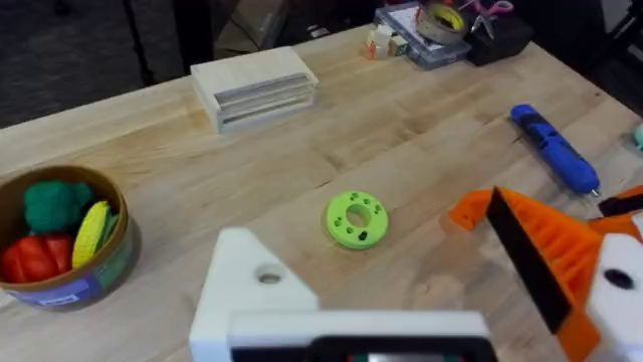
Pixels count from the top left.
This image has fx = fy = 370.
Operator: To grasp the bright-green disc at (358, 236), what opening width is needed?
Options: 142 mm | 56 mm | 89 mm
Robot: 89 mm
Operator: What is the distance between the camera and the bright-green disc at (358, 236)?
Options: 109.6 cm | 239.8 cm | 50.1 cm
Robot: 50.1 cm
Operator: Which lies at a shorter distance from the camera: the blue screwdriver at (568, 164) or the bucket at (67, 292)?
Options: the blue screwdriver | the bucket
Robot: the bucket
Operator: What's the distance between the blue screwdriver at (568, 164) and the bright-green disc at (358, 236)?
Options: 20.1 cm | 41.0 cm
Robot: 41.0 cm
